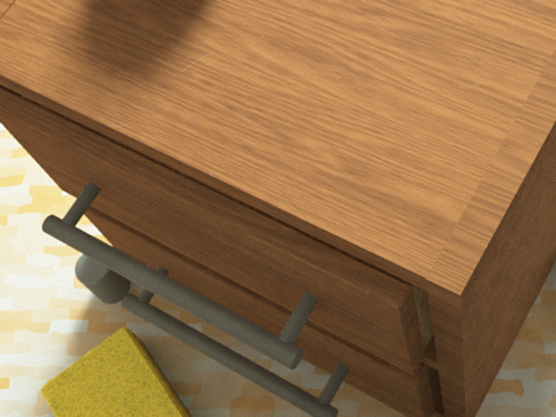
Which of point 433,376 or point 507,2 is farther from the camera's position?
point 433,376

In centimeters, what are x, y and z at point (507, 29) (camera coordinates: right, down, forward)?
(10.2, -7.9, 39.8)

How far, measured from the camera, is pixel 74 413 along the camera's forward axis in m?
0.606

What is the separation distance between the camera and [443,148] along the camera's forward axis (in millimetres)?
379

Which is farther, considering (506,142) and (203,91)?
(203,91)

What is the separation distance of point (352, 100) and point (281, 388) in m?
0.213

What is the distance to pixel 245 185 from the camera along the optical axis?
1.281 feet

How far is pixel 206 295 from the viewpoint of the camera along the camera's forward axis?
59.6cm

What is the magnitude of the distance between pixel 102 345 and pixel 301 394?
0.533ft

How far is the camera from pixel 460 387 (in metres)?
0.478

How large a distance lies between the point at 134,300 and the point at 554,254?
27.8cm

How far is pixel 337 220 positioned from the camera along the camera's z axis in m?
0.375

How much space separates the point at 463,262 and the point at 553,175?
107mm

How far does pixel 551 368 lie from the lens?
586mm

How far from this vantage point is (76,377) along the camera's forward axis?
2.025ft

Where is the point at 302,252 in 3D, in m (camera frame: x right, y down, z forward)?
(0.011, 0.019, 0.390)

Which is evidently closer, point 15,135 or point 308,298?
point 308,298
